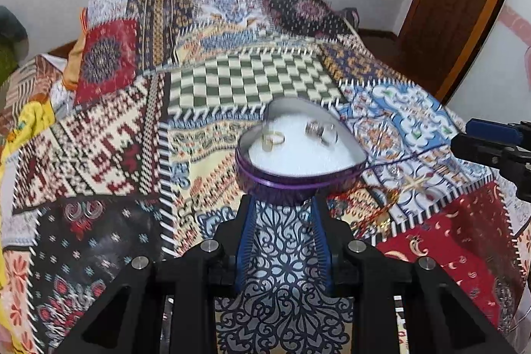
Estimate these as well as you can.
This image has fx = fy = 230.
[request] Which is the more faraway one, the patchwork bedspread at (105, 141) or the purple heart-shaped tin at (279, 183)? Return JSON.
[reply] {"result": "patchwork bedspread"}
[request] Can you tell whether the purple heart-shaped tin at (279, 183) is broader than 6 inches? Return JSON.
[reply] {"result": false}
